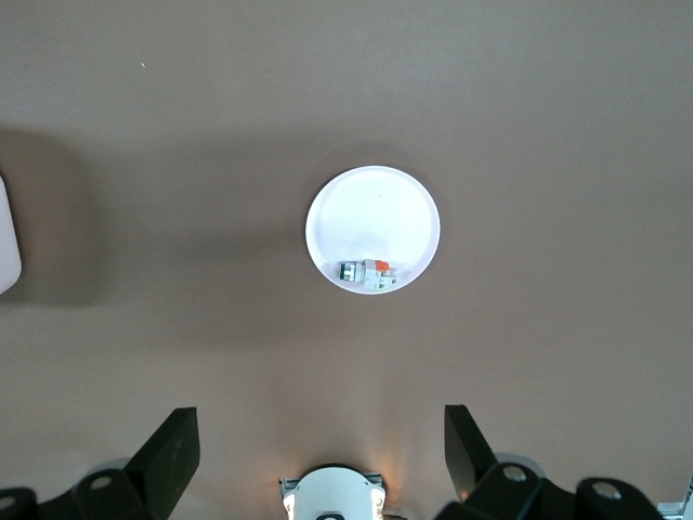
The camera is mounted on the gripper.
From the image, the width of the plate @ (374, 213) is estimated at 7 in.
